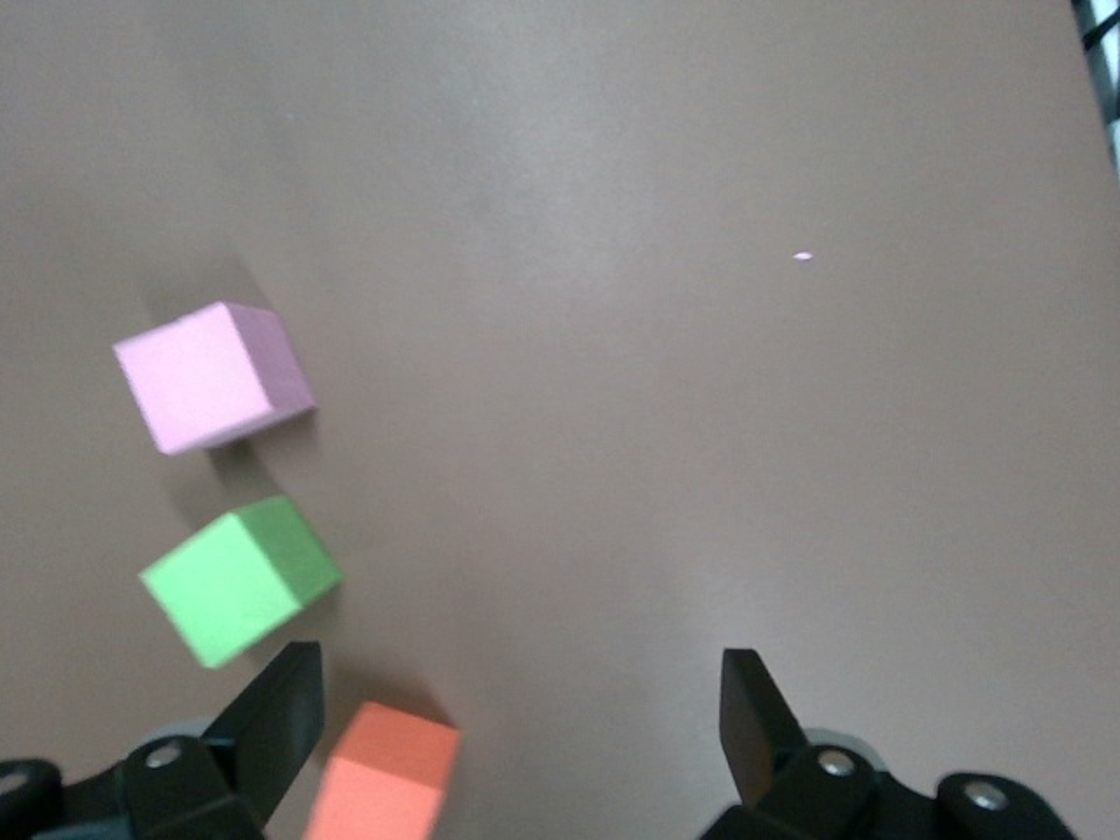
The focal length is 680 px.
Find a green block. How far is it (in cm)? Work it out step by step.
Pixel: (254, 567)
Opposite edges: (206, 526), (277, 626)
Span in the image = sqrt((277 - 206)^2 + (626 - 526)^2) = 123 px
Real span ≈ 6.3 cm
Distance from the camera = focal length * real span / span in the image = 680 * 6.3 / 123 = 34.8 cm
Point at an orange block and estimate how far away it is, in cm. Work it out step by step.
Pixel: (387, 774)
Opposite edges: (326, 766), (441, 803)
Span in the image = sqrt((441 - 326)^2 + (803 - 766)^2) = 121 px
Real span ≈ 6.4 cm
Distance from the camera = focal length * real span / span in the image = 680 * 6.4 / 121 = 36.0 cm
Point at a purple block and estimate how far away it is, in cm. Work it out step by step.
Pixel: (216, 375)
Opposite edges: (138, 406), (289, 345)
Span in the image = sqrt((289 - 138)^2 + (406 - 345)^2) = 163 px
Real span ≈ 8.2 cm
Distance from the camera = focal length * real span / span in the image = 680 * 8.2 / 163 = 34.2 cm
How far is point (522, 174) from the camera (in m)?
0.388
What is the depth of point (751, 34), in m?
0.381
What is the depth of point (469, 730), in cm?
41.2
